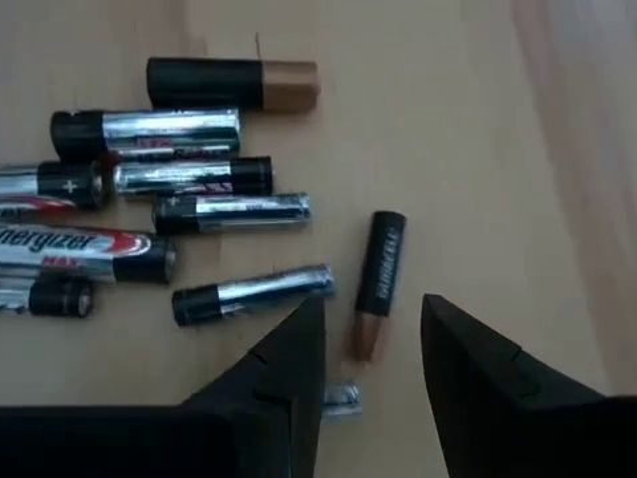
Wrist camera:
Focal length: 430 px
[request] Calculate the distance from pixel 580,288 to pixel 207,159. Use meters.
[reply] I'd say 0.121 meters.
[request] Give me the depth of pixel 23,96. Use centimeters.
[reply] The depth is 12.6 centimeters.
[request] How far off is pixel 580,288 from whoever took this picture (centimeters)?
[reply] I'd estimate 13.5 centimeters.
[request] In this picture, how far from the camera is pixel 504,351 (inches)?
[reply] Roughly 2.9 inches.
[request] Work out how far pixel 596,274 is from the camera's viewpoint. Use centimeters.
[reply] Looks like 13.6 centimeters.
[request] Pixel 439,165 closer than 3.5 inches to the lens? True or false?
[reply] False
